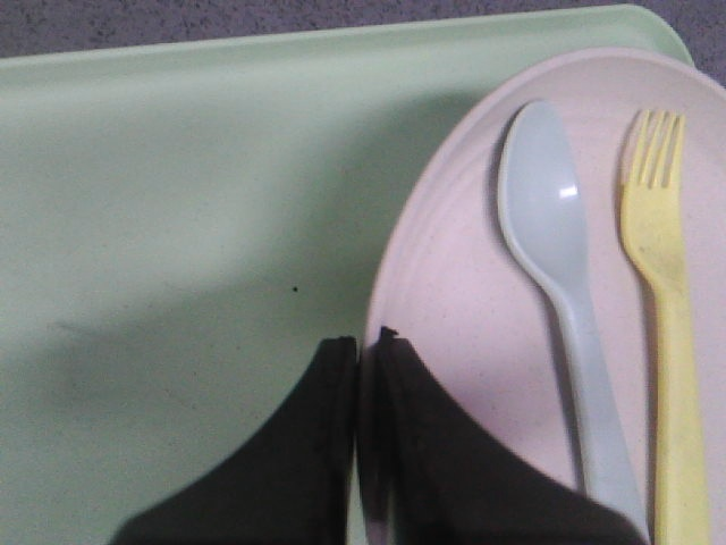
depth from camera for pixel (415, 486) 69 millimetres.
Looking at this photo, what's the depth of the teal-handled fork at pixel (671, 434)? Not in the image.
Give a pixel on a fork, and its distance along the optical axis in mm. (664, 294), 189 millimetres
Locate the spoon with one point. (557, 261)
